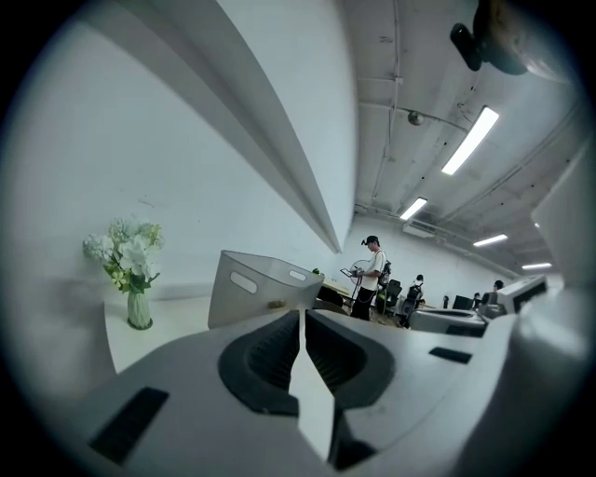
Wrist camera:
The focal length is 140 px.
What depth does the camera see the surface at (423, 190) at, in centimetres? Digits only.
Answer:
262.6
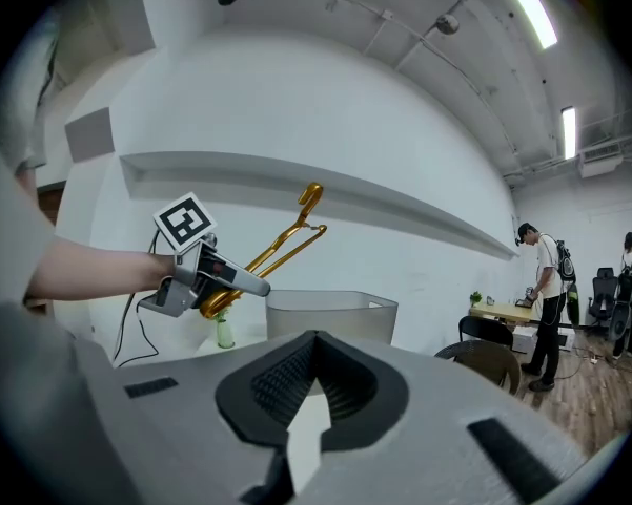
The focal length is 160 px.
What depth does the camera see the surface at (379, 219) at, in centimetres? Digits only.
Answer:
86.9
